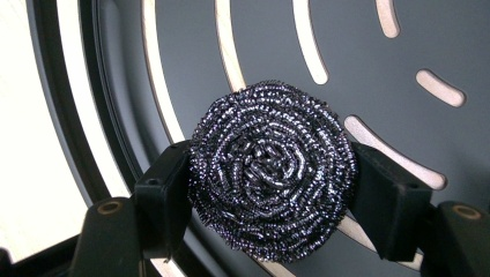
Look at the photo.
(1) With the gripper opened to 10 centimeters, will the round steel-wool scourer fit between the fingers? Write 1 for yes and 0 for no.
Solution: 1
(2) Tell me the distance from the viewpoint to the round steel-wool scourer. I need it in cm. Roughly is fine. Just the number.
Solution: 8
